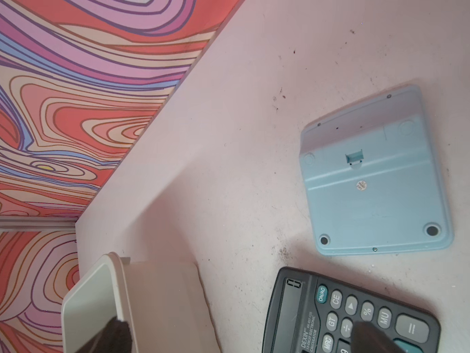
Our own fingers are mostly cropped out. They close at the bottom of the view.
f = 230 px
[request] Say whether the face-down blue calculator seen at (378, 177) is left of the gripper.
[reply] Nope
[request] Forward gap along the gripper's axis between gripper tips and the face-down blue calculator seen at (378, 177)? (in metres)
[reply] 0.14
